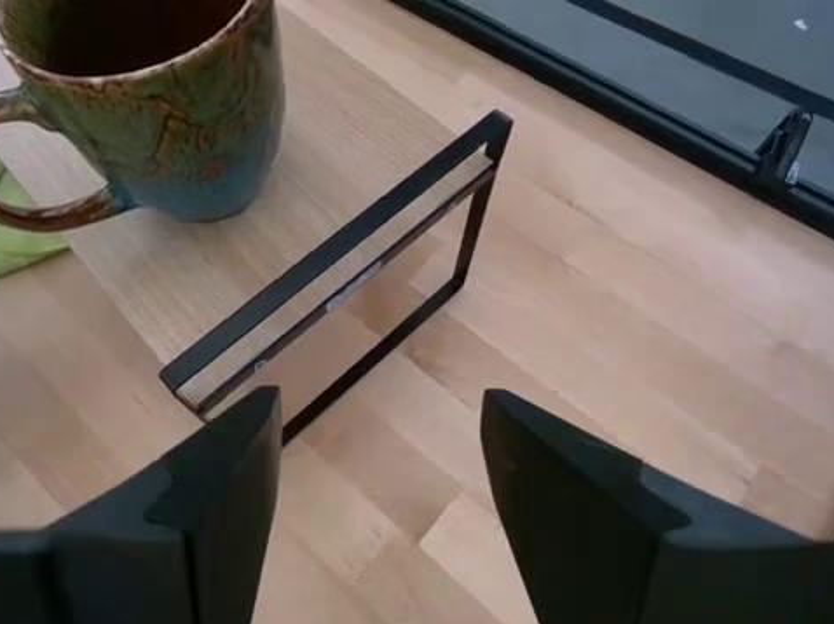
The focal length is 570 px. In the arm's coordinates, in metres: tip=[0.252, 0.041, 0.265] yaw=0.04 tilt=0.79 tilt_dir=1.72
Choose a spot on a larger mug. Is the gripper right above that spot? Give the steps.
Larger mug: pixel (138, 105)
Going straight down, the gripper lands at: (402, 522)
Error right in the image ~ -0.083 m
Error up in the image ~ 0.115 m
Image right, in the arm's axes = (cos(yaw), sin(yaw)) = (cos(0.04), sin(0.04)) = (0.999, 0.040)
Image up, in the arm's axes = (-sin(yaw), cos(yaw)) = (-0.040, 0.999)
Move = error right * image right + error up * image up = -0.083 * (0.999, 0.040) + 0.115 * (-0.040, 0.999) = (-0.088, 0.112) m
New position = tip + move = (0.252, 0.041) + (-0.088, 0.112) = (0.164, 0.153) m
Distance to move = sqrt((-0.088)**2 + 0.112**2) = 0.142 m
Lined up (within 0.02 m)? 0.142 >= 0.02, so no
